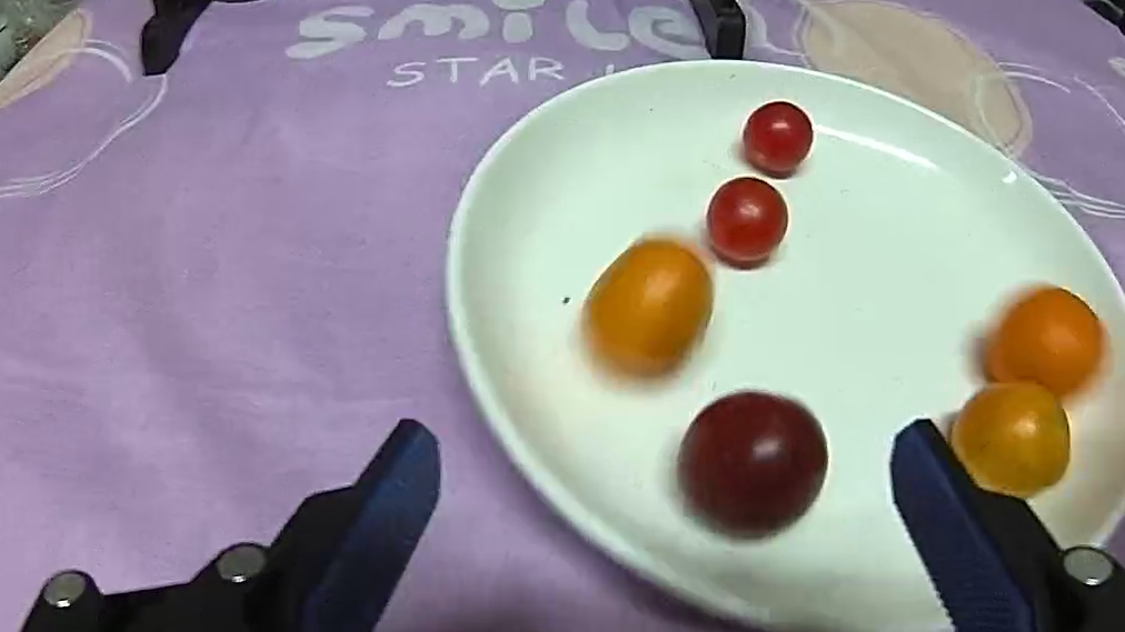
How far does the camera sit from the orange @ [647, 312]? 19.0 cm.
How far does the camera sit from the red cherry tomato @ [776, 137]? 28.2 cm.
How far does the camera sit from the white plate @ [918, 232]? 28.4 cm.
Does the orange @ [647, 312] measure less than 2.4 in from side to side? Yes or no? Yes.
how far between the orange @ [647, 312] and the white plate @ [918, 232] 15.1 cm.
